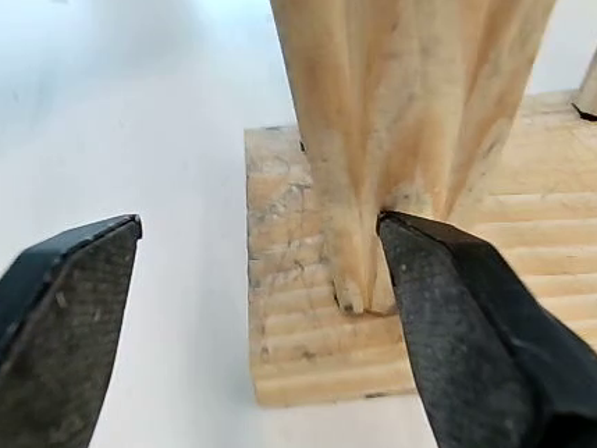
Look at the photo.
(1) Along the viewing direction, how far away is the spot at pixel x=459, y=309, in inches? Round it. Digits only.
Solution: 3
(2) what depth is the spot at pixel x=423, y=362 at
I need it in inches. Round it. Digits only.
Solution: 3
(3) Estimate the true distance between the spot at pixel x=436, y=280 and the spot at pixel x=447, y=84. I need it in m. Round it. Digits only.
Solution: 0.04
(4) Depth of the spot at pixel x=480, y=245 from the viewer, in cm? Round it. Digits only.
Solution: 7
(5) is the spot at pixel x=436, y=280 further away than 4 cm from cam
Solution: yes
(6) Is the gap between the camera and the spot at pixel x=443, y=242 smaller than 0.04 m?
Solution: no
